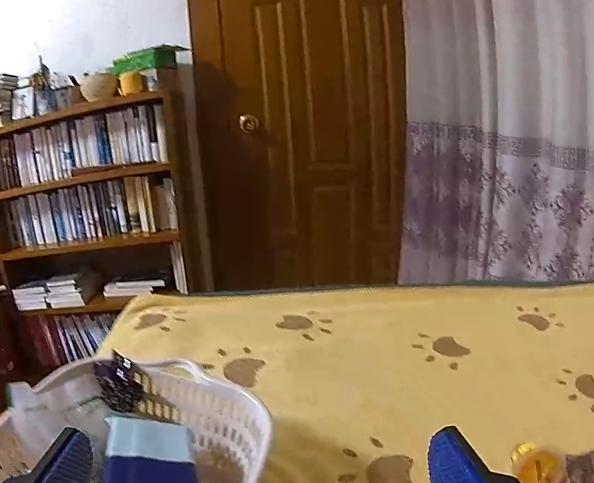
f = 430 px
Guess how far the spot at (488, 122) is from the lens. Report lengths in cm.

The camera is separated from the spot at (488, 122) by 120.1 cm.

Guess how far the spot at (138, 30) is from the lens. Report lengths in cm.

The camera is separated from the spot at (138, 30) by 149.4 cm.

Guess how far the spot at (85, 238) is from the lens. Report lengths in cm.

The camera is separated from the spot at (85, 238) by 153.3 cm.

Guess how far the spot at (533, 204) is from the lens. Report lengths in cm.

The camera is separated from the spot at (533, 204) by 104.5 cm.

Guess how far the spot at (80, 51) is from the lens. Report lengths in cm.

The camera is separated from the spot at (80, 51) by 148.4 cm.

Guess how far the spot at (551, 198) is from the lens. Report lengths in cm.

The camera is separated from the spot at (551, 198) by 90.9 cm.

